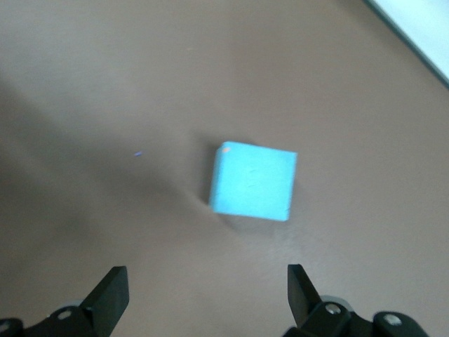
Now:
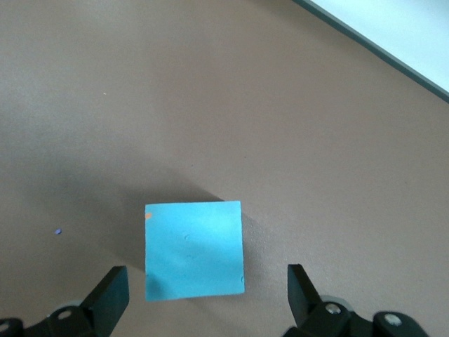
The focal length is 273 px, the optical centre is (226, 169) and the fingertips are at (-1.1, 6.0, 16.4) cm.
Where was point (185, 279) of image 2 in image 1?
[245, 202]
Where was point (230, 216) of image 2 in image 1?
[286, 163]
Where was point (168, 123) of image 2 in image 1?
[237, 83]
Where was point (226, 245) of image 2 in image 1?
[279, 183]
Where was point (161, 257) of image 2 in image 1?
[230, 182]
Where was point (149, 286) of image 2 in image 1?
[218, 201]
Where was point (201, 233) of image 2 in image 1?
[263, 171]
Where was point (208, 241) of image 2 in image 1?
[267, 178]
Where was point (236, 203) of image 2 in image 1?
[292, 154]
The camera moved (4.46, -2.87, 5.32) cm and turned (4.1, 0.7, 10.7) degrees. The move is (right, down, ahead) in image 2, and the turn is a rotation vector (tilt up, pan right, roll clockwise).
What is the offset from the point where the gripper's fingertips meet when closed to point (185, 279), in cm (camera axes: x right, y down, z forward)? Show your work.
Match in image 1: (245, 202)
Lens distortion: small
With the camera's turn undone = (245, 202) rotated by (-4.1, -0.7, -10.7) degrees = (250, 218)
Parallax in x = 250 - 185 = 65 px
Pixels from centre = 250 - 226 = 24 px
Depth = (focal length × move right - pixels from centre × move ahead) / parallax = (273 × 4.46 - 24 × 5.32) / 65 = (1217.58 - 127.68) / 65 = 1089.9 / 65 = 16.8 cm
Right of the camera = (x - centre x) × depth / focal length = (185 - 226) × 16.8 / 273 = -2.5 cm
Down from the camera = (y - centre y) × depth / focal length = (279 - 169) × 16.8 / 273 = 6.8 cm
Offset = (right, down, depth) - fingertips = (-2.5, 6.8, 16.8) - (-1.1, 6.0, 16.4) = (-1.4, 0.8, 0.4) cm
Is that point where the fingertips would close? yes
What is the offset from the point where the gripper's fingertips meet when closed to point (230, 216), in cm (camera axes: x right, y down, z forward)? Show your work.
Match in image 1: (286, 163)
Lens distortion: small
With the camera's turn undone = (286, 163) rotated by (-4.1, -0.7, -10.7) degrees = (282, 172)
Parallax in x = 282 - 230 = 52 px
Pixels from centre = 282 - 226 = 56 px
Depth = (focal length × move right - pixels from centre × move ahead) / parallax = (273 × 4.46 - 56 × 5.32) / 52 = (1217.58 - 297.92) / 52 = 919.66 / 52 = 17.7 cm
Right of the camera = (x - centre x) × depth / focal length = (230 - 226) × 17.7 / 273 = 0.3 cm
Down from the camera = (y - centre y) × depth / focal length = (216 - 169) × 17.7 / 273 = 3.0 cm
Offset = (right, down, depth) - fingertips = (0.3, 3.0, 17.7) - (-1.1, 6.0, 16.4) = (1.4, -3.0, 1.3) cm
Is that point where the fingertips would close? no
